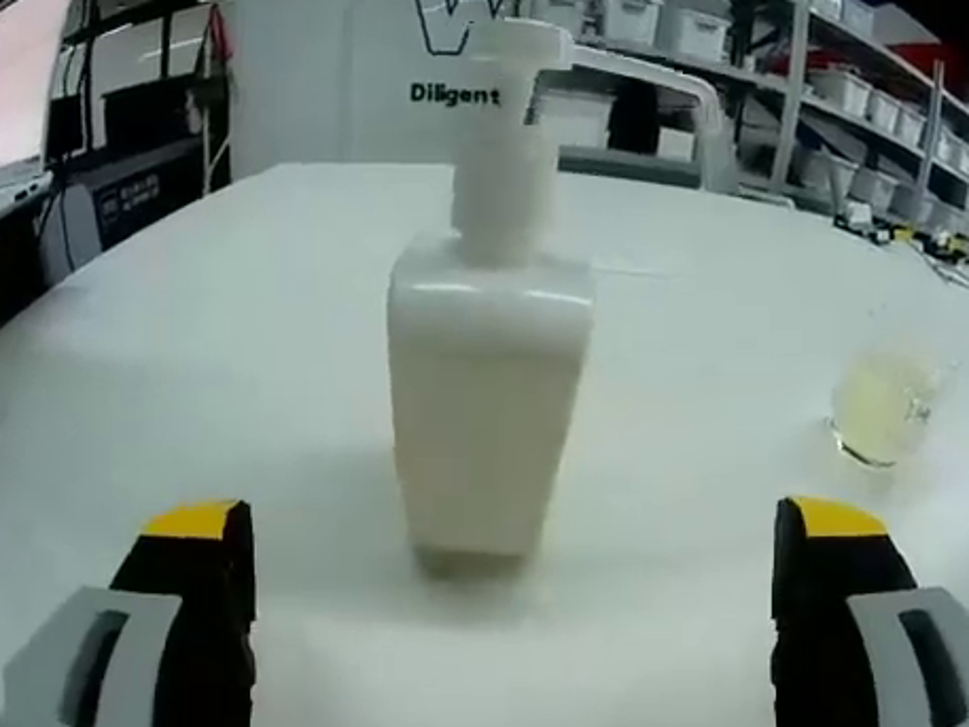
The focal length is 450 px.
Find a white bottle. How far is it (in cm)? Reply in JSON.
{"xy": [488, 312], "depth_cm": 12.3}
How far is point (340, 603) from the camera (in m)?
0.140
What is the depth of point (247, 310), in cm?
33.3
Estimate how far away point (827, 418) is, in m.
0.264
